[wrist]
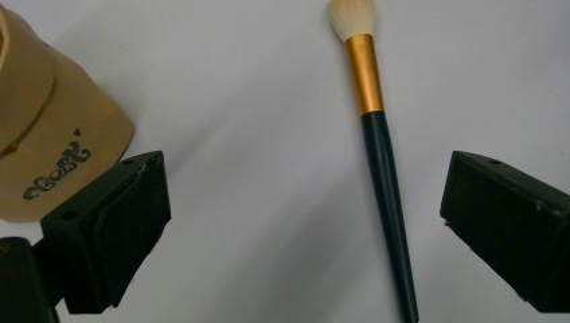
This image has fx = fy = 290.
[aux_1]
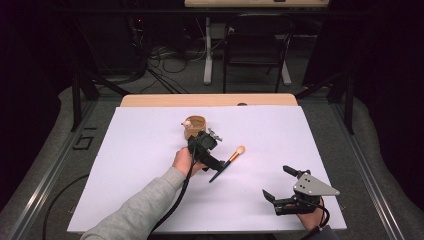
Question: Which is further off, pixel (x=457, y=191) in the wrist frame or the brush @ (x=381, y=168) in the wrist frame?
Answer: The brush @ (x=381, y=168) in the wrist frame, by depth.

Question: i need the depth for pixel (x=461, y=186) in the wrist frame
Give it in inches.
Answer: It's 3.0 inches away.

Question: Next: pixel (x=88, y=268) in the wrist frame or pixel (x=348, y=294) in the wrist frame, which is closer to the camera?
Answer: Pixel (x=88, y=268) in the wrist frame is closer.

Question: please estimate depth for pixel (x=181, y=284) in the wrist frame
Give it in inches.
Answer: It's about 5.8 inches away.

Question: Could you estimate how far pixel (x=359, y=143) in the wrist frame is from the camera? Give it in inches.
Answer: About 6.2 inches.

